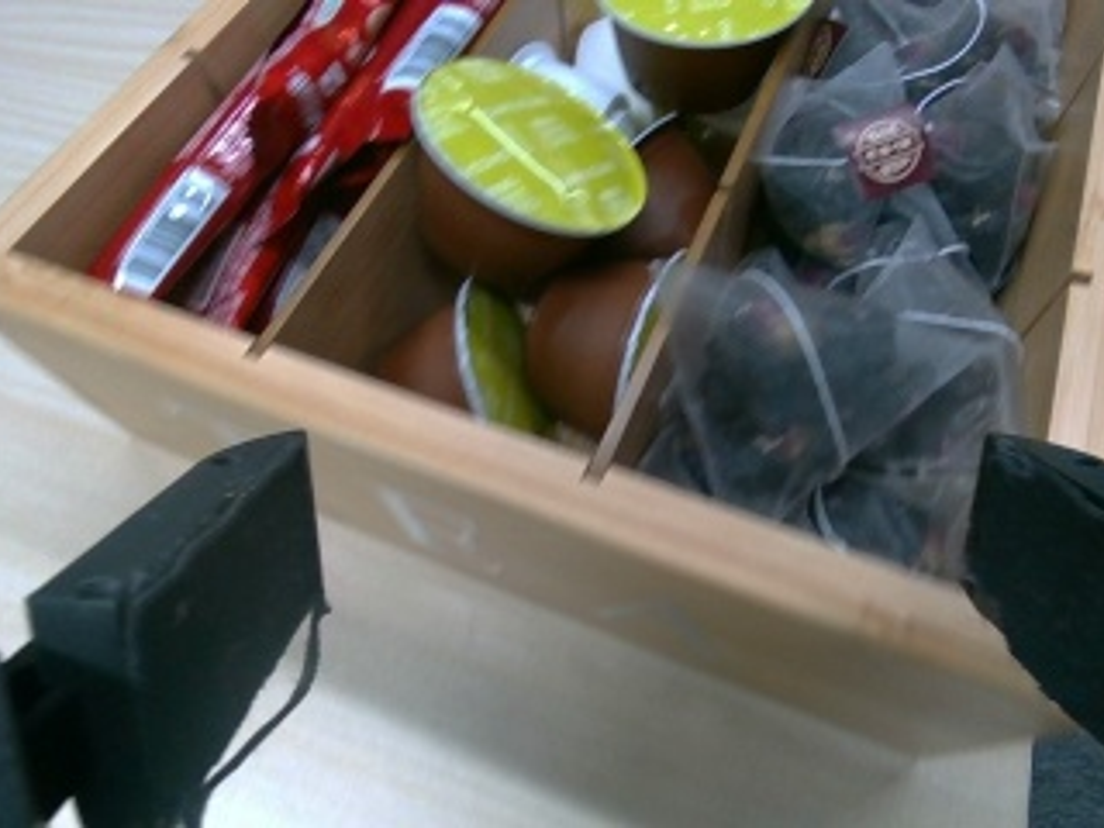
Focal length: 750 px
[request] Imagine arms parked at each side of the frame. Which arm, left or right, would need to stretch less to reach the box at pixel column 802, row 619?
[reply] right
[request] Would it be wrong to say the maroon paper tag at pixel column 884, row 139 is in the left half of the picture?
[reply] yes
